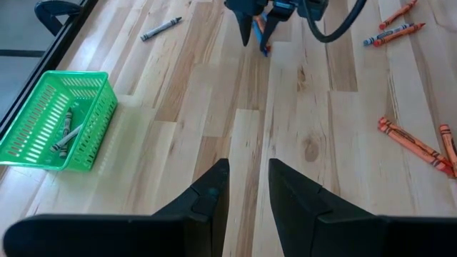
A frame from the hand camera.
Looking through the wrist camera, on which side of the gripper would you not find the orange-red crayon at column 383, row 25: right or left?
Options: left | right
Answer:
left
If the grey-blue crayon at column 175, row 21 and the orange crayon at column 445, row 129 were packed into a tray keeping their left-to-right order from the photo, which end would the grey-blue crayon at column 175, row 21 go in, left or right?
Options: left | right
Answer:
left
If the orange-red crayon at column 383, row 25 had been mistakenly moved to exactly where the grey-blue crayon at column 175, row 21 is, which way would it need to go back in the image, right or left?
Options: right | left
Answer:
right
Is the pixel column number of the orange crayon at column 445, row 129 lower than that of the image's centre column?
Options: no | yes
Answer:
no
